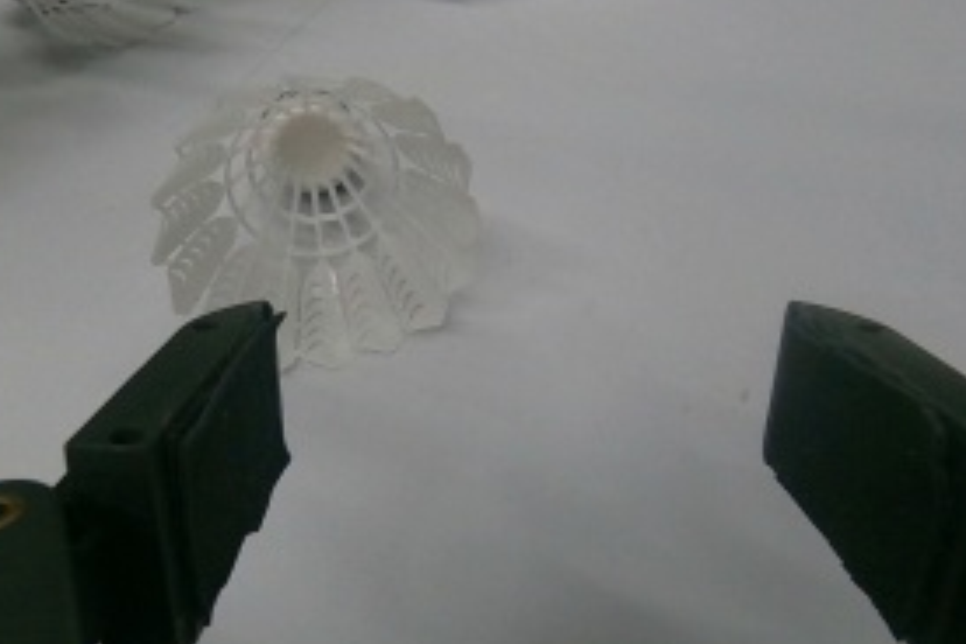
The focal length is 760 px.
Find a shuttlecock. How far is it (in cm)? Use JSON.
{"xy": [313, 166], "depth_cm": 16.2}
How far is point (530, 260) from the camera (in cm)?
17.8
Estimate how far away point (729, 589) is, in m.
0.12
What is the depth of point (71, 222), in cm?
21.1
